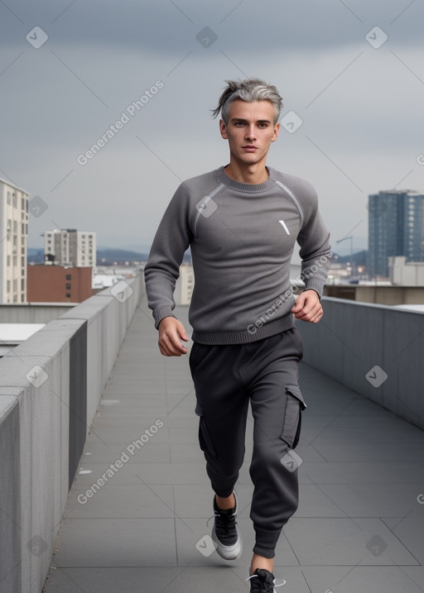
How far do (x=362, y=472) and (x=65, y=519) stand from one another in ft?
6.61

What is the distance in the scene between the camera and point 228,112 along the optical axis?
127 inches

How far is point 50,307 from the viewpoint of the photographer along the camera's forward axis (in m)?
37.0

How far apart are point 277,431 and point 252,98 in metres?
1.21

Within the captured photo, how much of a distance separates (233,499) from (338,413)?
171 inches

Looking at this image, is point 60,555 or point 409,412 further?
point 409,412

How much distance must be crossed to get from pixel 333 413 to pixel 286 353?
15.5ft

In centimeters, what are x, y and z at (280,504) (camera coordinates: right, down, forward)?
(24, 74, 309)

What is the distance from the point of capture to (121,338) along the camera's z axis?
14.4m

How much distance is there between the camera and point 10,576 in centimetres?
256

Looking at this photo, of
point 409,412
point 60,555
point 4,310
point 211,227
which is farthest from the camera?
point 4,310

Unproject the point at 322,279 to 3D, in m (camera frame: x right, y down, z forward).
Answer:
(0.43, -0.07, 3.42)

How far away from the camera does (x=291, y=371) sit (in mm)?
3174

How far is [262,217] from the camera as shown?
3.18 meters

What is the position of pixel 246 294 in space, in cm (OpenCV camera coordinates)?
(12, -1, 316)

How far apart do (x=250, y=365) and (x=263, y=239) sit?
1.51 ft

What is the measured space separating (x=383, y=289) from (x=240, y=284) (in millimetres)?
21630

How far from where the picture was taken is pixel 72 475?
496 cm

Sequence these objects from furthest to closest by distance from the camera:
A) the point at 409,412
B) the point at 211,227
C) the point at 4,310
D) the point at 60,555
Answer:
the point at 4,310 > the point at 409,412 > the point at 60,555 > the point at 211,227

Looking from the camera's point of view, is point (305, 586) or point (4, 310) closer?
point (305, 586)

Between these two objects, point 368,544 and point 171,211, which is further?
point 368,544

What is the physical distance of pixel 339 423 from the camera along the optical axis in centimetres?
727

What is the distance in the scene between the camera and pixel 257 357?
3.16 m
